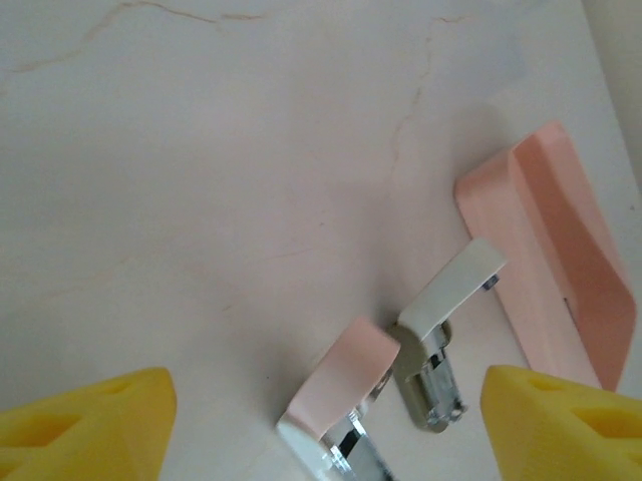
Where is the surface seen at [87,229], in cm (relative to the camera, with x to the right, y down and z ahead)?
(-7.9, -0.3, 13.2)

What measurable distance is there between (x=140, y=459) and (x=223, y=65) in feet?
0.529

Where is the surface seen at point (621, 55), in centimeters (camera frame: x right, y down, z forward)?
(49.0, -30.1, 63.8)

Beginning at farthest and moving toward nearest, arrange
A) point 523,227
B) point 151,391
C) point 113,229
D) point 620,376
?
point 620,376 > point 523,227 > point 113,229 > point 151,391

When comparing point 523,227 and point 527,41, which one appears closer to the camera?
point 523,227

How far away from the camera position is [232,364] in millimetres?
153

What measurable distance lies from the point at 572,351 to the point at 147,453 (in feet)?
0.853

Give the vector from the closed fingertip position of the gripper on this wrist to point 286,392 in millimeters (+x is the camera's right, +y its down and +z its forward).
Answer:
(-16, 29, 71)

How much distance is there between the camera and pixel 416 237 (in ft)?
0.785

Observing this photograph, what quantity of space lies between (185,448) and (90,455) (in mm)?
83

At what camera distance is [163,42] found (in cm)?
16.4

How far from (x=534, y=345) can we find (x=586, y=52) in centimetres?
52.1

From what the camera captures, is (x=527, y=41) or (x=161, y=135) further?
(x=527, y=41)

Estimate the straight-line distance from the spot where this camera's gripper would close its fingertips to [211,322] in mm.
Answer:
73

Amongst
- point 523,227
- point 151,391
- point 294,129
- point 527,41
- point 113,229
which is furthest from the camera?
point 527,41

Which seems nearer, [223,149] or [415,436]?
[223,149]

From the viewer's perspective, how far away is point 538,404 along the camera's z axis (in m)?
0.071

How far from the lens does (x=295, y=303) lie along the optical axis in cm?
17.7

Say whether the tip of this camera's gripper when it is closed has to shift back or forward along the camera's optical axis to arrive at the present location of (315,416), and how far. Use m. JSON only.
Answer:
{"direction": "forward", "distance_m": 0.039}

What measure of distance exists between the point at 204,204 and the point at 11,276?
0.067m

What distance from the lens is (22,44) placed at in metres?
0.133

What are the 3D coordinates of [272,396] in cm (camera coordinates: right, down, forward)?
(-2.0, 6.4, 16.0)

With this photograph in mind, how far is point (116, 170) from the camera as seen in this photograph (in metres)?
0.143

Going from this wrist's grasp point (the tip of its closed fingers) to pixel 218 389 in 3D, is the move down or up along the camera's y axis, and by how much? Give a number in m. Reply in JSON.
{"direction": "down", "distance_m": 0.021}

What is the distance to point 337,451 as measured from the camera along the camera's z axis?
0.492 ft

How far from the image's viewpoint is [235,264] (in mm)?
163

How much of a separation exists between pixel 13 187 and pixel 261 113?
0.341ft
